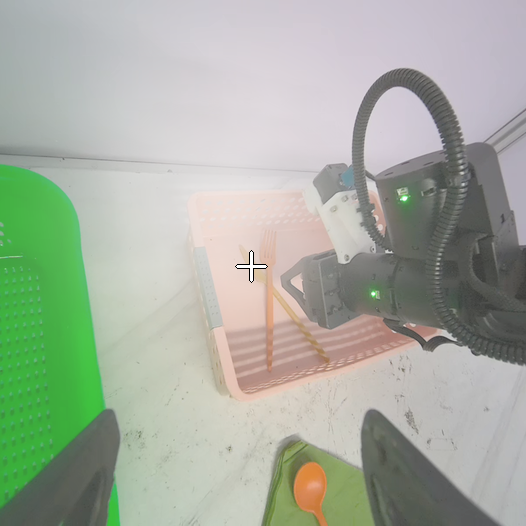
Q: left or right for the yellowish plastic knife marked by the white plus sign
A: right
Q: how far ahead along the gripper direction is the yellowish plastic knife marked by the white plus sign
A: 299 mm
